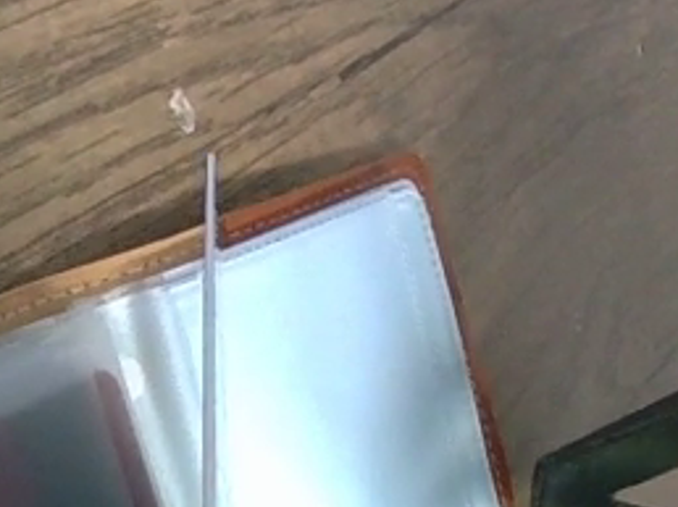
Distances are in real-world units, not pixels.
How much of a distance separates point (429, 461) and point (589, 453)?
3.2 centimetres

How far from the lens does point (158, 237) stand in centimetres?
14.8

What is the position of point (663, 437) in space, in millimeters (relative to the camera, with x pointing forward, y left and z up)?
(188, -57, -33)

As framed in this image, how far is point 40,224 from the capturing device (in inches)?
5.24

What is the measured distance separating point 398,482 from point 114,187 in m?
0.066

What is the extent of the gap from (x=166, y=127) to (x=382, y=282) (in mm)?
42

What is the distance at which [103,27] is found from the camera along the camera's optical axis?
0.146 metres

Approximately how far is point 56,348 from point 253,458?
0.036 m

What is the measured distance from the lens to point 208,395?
0.436 feet

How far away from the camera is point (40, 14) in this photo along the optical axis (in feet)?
0.452

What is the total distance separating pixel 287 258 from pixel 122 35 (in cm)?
4.0

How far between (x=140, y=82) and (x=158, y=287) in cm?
3.3

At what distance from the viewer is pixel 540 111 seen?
0.776 ft

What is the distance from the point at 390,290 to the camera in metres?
0.167

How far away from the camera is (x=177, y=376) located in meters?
0.132

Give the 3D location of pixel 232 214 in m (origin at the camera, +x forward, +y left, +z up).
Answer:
(0.157, 0.016, 0.006)

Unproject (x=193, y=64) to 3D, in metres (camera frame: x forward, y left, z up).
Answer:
(0.158, 0.023, 0.029)

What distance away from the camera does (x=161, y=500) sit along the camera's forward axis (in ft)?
0.418
